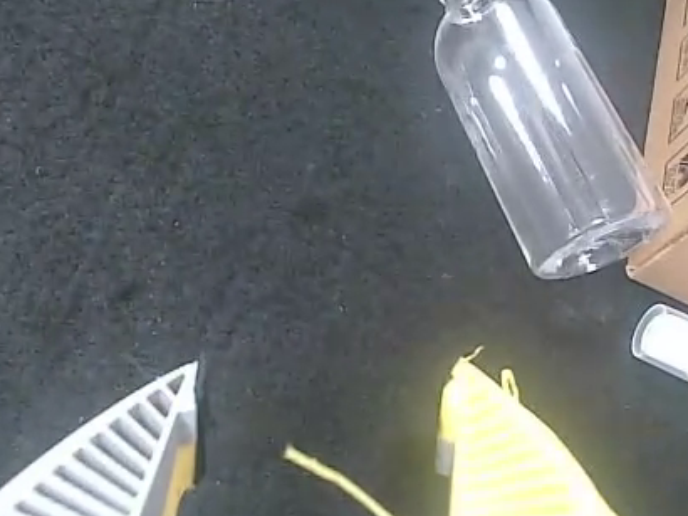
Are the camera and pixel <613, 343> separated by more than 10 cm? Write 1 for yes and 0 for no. 1
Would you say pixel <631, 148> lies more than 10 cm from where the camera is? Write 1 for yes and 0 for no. 1
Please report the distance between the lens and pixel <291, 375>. Around 21.1 cm.
